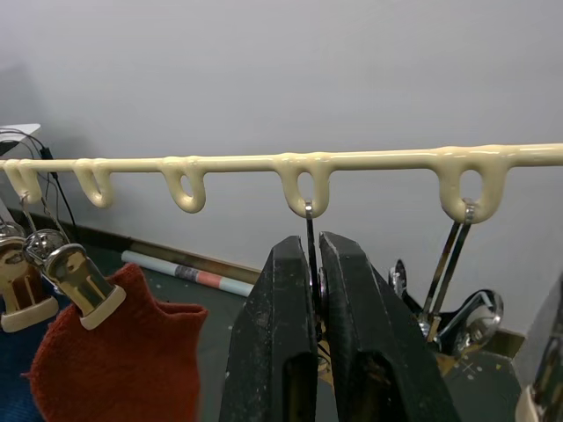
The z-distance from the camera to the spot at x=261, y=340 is 6.3 centimetres.
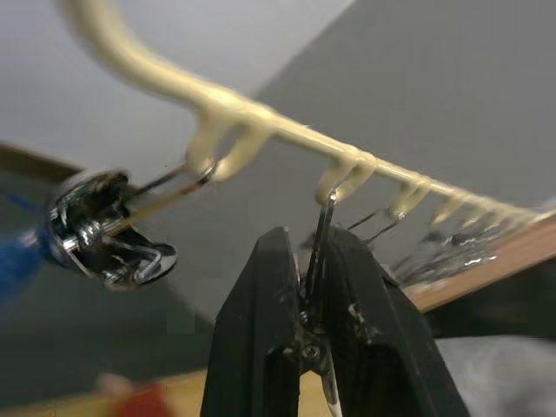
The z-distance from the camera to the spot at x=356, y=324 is 6.1 centimetres.
